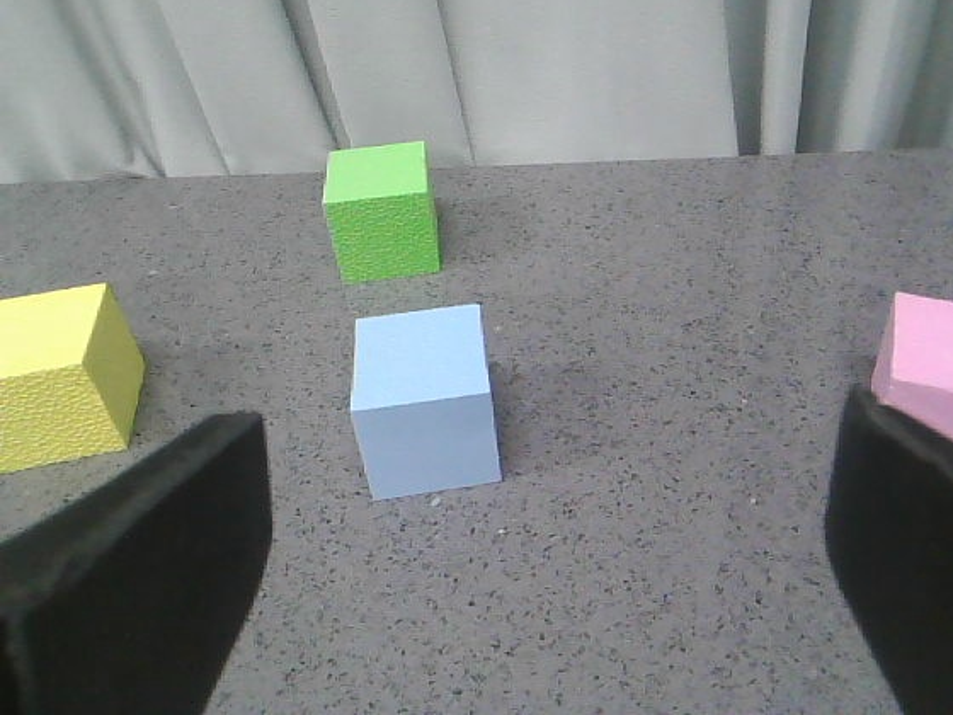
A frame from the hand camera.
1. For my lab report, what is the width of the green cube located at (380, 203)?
Around 6.2 cm.
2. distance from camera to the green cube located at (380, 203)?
Around 48.5 cm.
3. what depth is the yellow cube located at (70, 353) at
Around 38.9 cm.
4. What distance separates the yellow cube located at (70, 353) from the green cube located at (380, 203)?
Around 17.4 cm.
